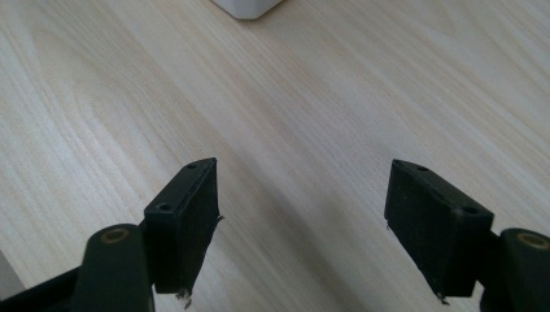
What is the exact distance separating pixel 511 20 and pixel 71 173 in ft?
0.80

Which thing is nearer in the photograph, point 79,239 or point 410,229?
point 410,229

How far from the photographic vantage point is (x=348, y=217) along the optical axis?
0.13 metres

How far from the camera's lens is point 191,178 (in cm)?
8.1

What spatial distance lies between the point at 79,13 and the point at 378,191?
178 mm

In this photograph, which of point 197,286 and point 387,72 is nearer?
point 197,286

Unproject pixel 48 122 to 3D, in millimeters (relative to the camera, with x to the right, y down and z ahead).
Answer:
(-110, -16, 136)

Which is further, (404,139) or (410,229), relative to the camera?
(404,139)

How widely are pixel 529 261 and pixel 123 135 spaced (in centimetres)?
15.0

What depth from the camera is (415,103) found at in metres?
0.14

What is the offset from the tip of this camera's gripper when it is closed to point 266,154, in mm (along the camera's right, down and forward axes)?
(-13, -7, 23)

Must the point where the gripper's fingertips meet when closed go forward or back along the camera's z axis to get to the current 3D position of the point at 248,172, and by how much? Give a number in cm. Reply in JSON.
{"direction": "forward", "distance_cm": 2.1}

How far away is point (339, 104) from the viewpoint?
14.2 centimetres

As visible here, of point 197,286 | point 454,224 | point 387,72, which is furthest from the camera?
point 387,72

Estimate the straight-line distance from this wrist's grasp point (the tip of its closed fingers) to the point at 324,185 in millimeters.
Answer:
27

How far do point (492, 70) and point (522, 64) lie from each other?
0.057 ft

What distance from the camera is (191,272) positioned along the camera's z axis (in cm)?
7.3

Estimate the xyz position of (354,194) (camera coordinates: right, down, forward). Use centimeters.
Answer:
(3.8, 1.8, 13.3)

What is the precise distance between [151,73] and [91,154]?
48mm

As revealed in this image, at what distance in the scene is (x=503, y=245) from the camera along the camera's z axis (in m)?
0.06

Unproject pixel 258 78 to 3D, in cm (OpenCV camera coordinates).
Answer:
(-0.8, -3.9, 14.4)

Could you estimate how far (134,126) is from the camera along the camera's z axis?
5.37 inches

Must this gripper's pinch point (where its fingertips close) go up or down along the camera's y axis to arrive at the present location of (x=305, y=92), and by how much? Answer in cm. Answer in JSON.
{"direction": "up", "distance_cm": 3.8}

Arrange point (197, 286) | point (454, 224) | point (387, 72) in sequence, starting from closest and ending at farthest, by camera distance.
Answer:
point (454, 224), point (197, 286), point (387, 72)

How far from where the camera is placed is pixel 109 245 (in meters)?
0.06

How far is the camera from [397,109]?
0.469 ft
